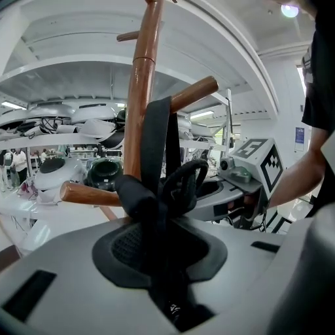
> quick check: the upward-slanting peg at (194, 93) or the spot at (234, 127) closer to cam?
the upward-slanting peg at (194, 93)
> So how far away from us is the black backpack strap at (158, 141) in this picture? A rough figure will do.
roughly 10 centimeters
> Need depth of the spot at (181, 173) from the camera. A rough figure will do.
roughly 10 centimeters
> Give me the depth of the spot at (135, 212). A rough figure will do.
roughly 9 centimeters
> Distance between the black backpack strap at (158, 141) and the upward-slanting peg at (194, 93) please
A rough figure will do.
roughly 6 centimeters
